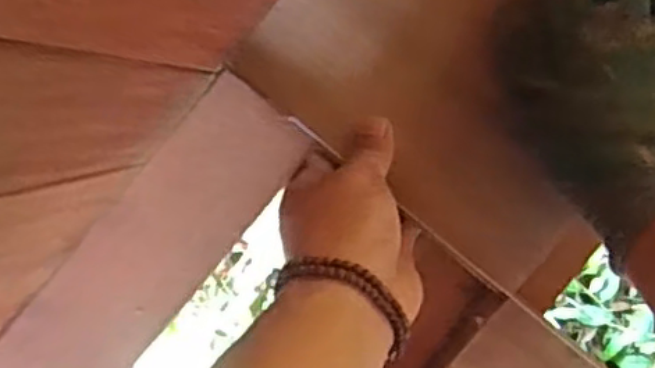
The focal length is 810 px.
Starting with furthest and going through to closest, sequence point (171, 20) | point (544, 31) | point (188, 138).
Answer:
point (188, 138)
point (544, 31)
point (171, 20)

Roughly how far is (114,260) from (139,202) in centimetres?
3.4

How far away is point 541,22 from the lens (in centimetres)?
41.9

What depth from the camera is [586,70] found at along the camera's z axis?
1.286 feet

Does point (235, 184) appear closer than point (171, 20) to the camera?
No

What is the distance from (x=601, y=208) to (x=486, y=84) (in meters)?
0.099

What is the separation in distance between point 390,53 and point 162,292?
7.15 inches

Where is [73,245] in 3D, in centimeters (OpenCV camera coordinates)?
(-13.2, 3.2, 46.6)

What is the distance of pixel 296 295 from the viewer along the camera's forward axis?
0.369m

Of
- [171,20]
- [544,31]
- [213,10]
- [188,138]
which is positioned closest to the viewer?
[171,20]

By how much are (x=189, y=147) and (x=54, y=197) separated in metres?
0.085

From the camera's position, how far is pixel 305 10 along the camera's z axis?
45.6cm

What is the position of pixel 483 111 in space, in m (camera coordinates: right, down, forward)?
(0.086, -0.040, 0.441)

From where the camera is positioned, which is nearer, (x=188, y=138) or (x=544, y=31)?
(x=544, y=31)

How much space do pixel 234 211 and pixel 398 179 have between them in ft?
0.300

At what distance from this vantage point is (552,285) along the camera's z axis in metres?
0.466

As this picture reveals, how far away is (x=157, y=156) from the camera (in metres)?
0.460

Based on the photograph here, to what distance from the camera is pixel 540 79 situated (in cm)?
42.0

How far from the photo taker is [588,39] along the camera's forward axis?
0.392 meters

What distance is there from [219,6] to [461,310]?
221 mm

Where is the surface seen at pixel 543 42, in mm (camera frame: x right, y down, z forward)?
(115, -76, 418)

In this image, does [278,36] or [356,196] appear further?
[278,36]

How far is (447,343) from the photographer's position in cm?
47.8
